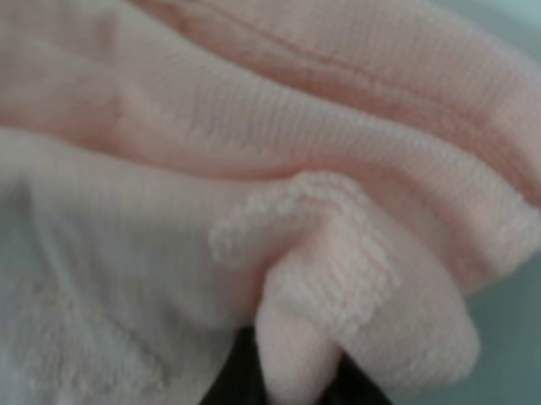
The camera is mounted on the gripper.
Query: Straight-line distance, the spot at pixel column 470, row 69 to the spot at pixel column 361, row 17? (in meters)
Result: About 0.021 meters
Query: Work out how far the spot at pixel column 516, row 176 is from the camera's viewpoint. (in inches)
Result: About 4.0 inches
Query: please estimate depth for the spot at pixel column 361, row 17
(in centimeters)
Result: About 9.8 centimeters
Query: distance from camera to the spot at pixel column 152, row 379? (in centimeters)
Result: About 9.5 centimeters
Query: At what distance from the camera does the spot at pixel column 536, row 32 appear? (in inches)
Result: About 3.7 inches
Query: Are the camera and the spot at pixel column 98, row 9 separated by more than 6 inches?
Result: No
